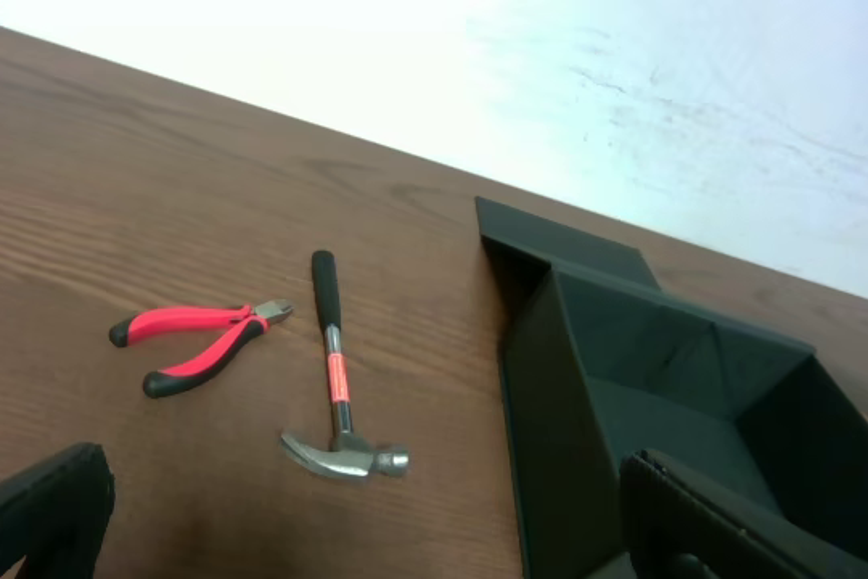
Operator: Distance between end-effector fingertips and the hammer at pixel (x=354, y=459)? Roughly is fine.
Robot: approx 18 cm
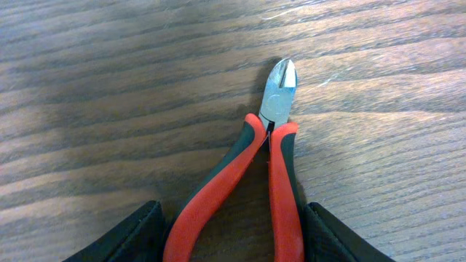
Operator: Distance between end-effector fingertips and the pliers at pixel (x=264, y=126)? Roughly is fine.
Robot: approx 4 cm
